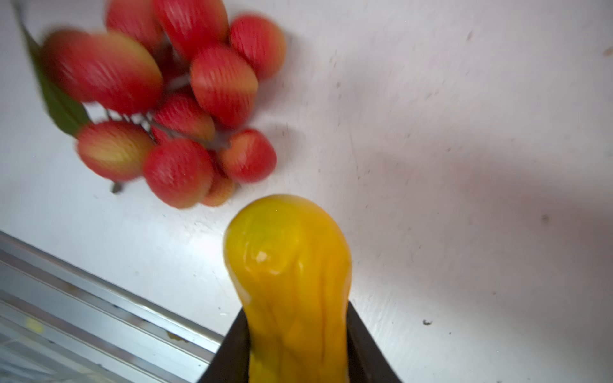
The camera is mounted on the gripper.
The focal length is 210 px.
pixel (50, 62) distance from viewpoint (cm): 11.1
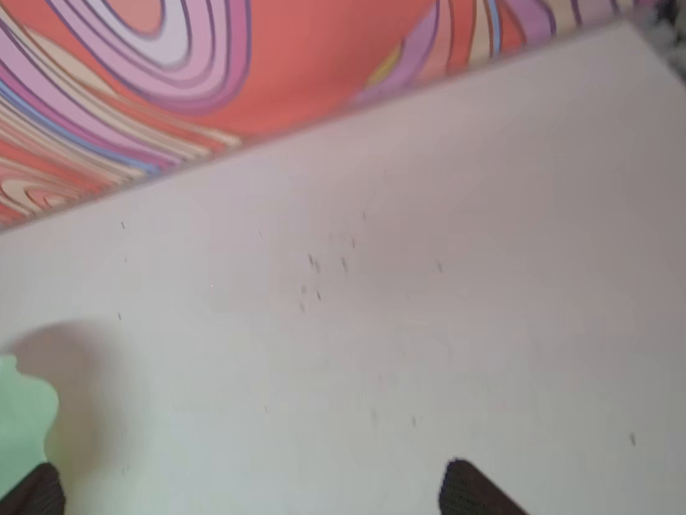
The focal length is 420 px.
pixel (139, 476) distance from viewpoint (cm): 31.9
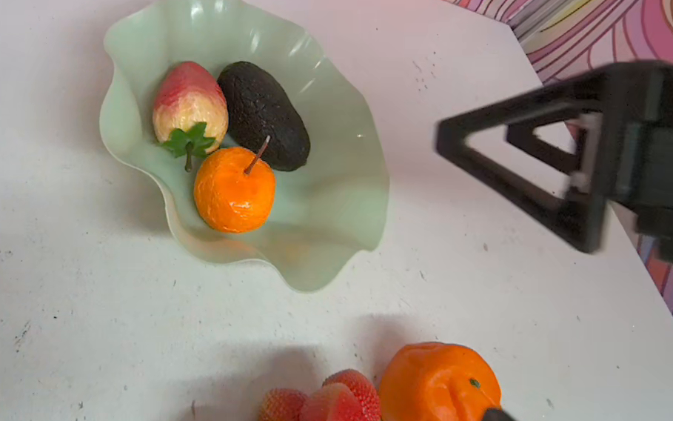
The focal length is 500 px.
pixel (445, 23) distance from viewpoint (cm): 75.8
